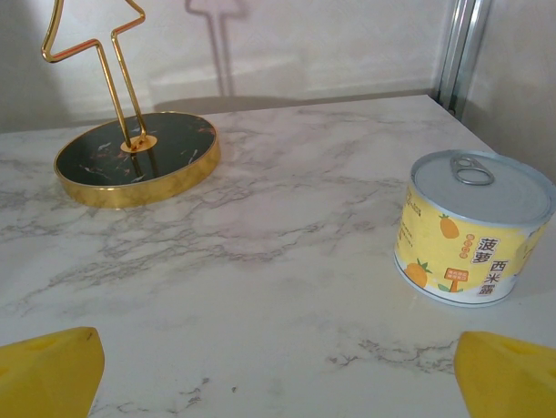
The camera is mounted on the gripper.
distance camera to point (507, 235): 6.9 in.
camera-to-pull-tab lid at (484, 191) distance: 7.6 in.
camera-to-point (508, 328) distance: 7.7 in.
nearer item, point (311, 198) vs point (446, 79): Point (311, 198).
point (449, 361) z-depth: 7.2 in.
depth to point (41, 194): 12.8 in.
